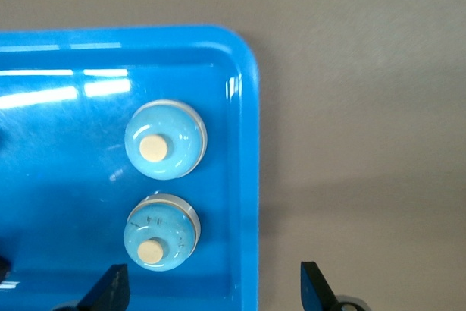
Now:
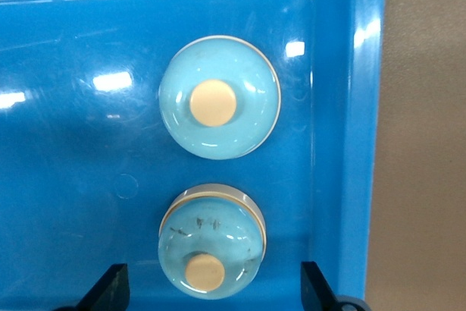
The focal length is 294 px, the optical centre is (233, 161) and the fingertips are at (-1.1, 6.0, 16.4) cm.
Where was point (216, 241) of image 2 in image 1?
[158, 232]
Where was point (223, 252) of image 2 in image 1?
[163, 239]
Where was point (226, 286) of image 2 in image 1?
[165, 261]
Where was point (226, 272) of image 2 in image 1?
[164, 252]
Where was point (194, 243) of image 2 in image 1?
[144, 232]
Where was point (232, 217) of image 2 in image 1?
[170, 216]
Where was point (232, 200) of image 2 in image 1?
[173, 205]
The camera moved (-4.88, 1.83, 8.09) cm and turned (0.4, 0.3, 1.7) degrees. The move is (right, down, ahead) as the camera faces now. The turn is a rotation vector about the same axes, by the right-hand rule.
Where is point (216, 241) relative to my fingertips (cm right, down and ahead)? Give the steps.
Same point in image 1: (158, 232)
Lens distortion: small
Without the rotation = (158, 232) rotated by (-0.4, -0.3, -1.7) degrees = (158, 236)
Parallax in x = 158 - 216 = -58 px
Pixels from centre = 158 - 233 = -75 px
Depth = (focal length * move right - pixels from centre * move ahead) / parallax = (294 * (-4.88) - (-75) * 8.09) / (-58) = (-1434.72 - (-606.75)) / (-58) = -827.97 / (-58) = 14.3 cm
Right of the camera = (x - centre x) * depth / focal length = (216 - 233) * 14.3 / 294 = -0.8 cm
Down from the camera = (y - centre y) * depth / focal length = (241 - 161) * 14.3 / 294 = 3.9 cm
From the fingertips = (right, down, depth) - fingertips = (-0.8, 3.9, 14.3) - (-1.1, 6.0, 16.4) = (0.3, -2.1, -2.1) cm
Would closing now pinch that exact spot? no
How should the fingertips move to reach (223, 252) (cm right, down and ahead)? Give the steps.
Same point in image 1: (163, 239)
Lens distortion: small
Without the rotation = (163, 239) rotated by (-0.4, -0.3, -1.7) degrees = (164, 243)
Parallax in x = 164 - 223 = -59 px
Pixels from centre = 164 - 233 = -69 px
Depth = (focal length * move right - pixels from centre * move ahead) / parallax = (294 * (-4.88) - (-69) * 8.09) / (-59) = (-1434.72 - (-558.21)) / (-59) = -876.51 / (-59) = 14.9 cm
Right of the camera = (x - centre x) * depth / focal length = (223 - 233) * 14.9 / 294 = -0.5 cm
Down from the camera = (y - centre y) * depth / focal length = (252 - 161) * 14.9 / 294 = 4.6 cm
From the fingertips = (right, down, depth) - fingertips = (-0.5, 4.6, 14.9) - (-1.1, 6.0, 16.4) = (0.6, -1.4, -1.5) cm
Would closing now pinch that exact spot? maybe
